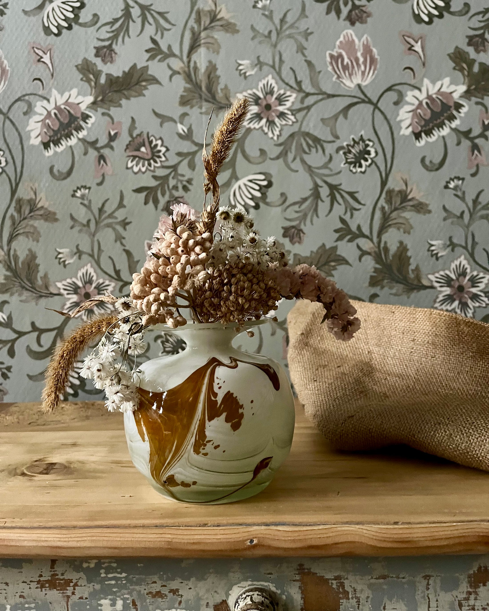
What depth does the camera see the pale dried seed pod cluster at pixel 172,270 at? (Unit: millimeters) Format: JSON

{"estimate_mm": 573}

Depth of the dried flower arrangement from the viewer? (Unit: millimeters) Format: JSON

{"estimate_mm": 597}

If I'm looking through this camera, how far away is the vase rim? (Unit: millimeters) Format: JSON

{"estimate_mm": 620}

